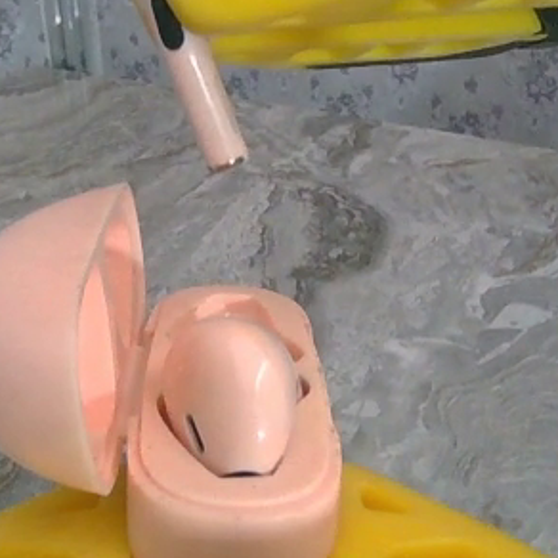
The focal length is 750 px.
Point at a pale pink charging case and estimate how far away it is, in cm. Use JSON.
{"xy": [58, 358], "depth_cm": 6.1}
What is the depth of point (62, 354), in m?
0.061
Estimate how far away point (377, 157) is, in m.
0.548
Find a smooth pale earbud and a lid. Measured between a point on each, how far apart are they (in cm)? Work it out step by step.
Smooth pale earbud: at (232, 377), depth ≈ 6.6 cm
Lid: at (48, 304), depth ≈ 6.5 cm
Offset in the image plane ≈ 1.7 cm
Depth offset = 6.6 − 6.5 = 0.1 cm
Distance = √(offset in the image plane² + depth offset²) = √(1.7² + 0.1²) = 1.7 cm
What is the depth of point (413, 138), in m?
0.576
